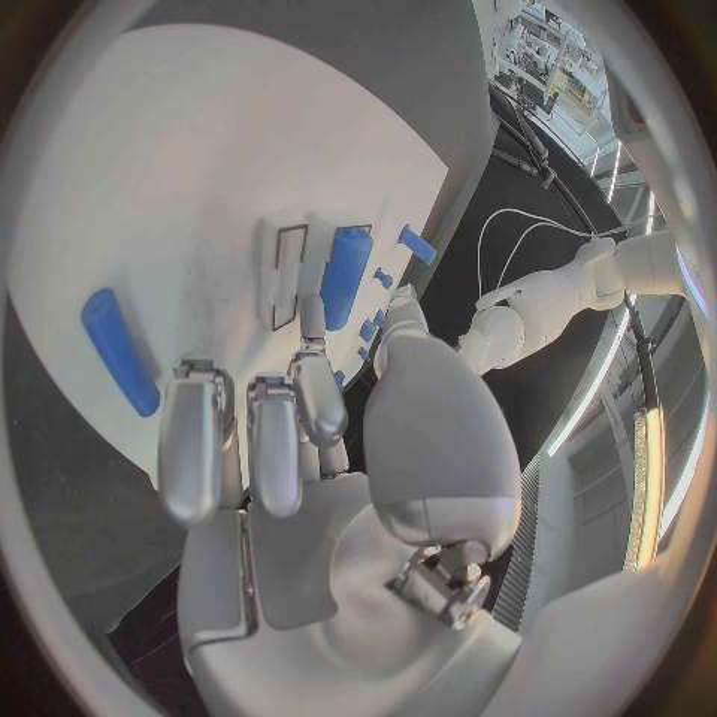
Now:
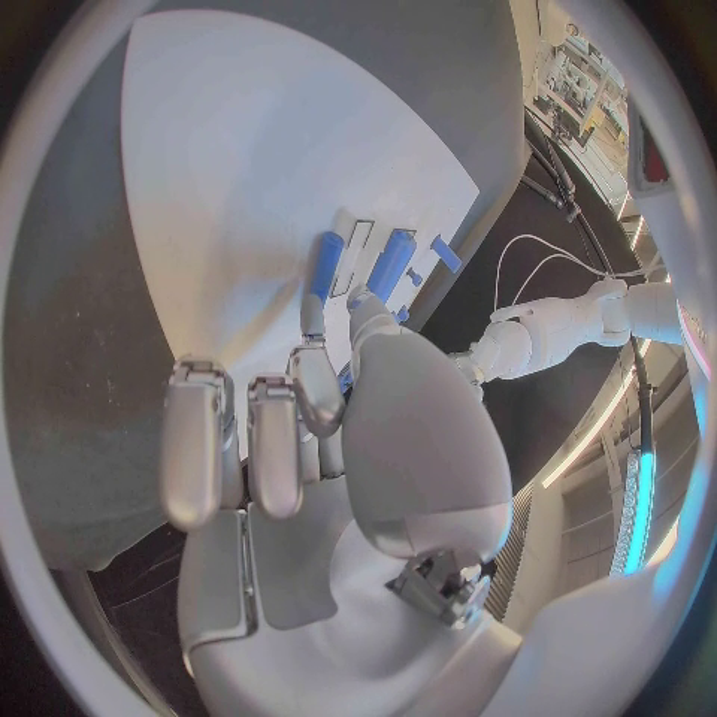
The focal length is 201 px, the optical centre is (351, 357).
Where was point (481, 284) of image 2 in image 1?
[462, 270]
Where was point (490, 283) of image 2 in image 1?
[471, 268]
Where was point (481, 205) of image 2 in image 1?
[452, 185]
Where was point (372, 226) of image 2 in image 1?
[306, 231]
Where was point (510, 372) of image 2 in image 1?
[503, 361]
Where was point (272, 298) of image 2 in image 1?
[199, 349]
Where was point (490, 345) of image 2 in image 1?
[479, 338]
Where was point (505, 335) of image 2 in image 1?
[494, 323]
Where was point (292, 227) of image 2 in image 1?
[195, 262]
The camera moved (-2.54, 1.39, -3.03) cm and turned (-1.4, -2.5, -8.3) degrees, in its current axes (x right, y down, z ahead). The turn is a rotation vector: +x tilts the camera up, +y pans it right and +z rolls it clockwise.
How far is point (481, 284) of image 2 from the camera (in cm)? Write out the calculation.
In image 1: (462, 270)
Lens distortion: too large to triangulate
Depth by eye: about 60.8 cm
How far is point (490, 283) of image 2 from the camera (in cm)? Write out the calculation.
In image 1: (471, 268)
Lens distortion: too large to triangulate
Depth by eye: about 58.9 cm
